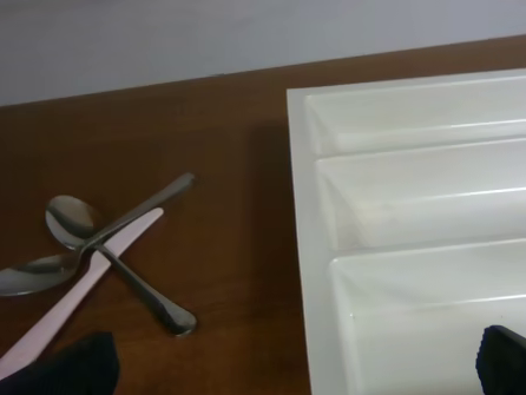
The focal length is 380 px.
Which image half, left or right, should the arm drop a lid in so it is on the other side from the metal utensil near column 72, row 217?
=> right
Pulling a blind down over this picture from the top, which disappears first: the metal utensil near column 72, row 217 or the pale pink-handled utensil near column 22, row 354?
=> the metal utensil
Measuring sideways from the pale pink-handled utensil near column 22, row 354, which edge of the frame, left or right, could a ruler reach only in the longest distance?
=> right
